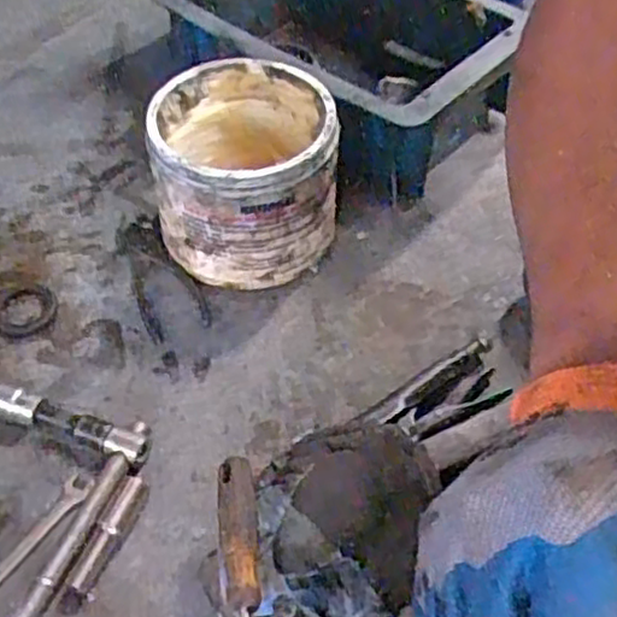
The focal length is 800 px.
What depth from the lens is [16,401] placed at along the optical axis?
0.60m

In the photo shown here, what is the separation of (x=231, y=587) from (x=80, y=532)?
11.0 cm

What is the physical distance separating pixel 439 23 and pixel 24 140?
0.44 m

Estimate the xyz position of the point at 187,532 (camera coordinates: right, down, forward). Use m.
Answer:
(-0.082, 0.150, 0.547)

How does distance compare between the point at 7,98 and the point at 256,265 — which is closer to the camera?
the point at 256,265

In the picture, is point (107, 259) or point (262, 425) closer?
point (262, 425)

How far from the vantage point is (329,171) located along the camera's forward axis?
0.63 metres

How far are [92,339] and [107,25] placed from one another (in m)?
0.44

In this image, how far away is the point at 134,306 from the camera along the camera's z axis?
0.68 metres

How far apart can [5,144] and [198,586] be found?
518 millimetres

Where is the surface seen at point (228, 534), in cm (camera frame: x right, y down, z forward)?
(-5.4, 15.1, 54.7)

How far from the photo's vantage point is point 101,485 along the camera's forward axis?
56.1 cm

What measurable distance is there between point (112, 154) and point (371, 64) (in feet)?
0.93

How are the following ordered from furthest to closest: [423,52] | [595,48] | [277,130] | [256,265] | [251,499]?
[423,52] → [277,130] → [256,265] → [251,499] → [595,48]

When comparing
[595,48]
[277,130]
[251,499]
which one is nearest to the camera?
[595,48]

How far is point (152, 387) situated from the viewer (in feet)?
2.06

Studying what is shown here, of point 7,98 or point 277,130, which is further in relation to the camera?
point 7,98

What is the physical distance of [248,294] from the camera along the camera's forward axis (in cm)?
68.2

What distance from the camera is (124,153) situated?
810 millimetres

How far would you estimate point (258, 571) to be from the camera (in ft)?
1.75

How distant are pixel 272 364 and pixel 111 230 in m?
0.21

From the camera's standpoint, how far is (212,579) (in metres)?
0.53

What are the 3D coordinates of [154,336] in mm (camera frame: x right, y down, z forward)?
(-126, 23, 657)
